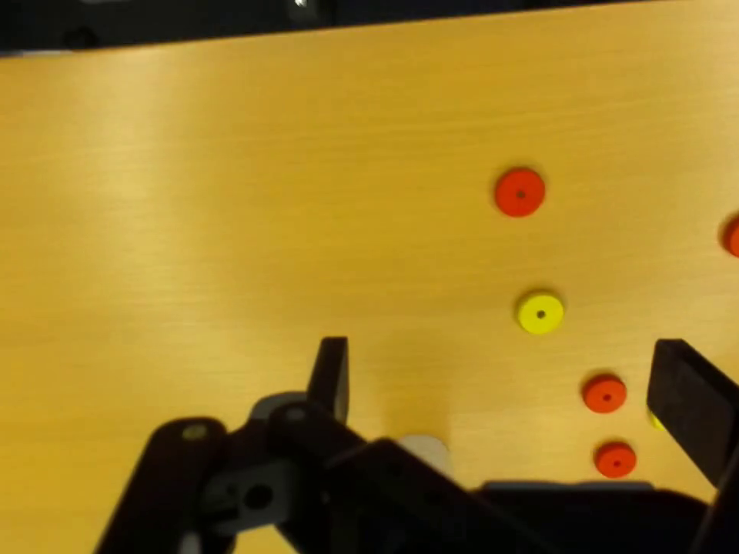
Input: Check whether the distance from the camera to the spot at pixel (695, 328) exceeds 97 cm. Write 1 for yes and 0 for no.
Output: 0
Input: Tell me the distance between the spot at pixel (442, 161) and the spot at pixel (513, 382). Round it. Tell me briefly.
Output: They're about 21 cm apart.
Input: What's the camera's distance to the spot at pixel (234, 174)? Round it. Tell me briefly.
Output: Approximately 43 cm.
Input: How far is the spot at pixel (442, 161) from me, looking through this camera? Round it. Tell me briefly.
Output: Estimated at 42 cm.
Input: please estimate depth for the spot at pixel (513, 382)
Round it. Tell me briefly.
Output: Roughly 49 cm.
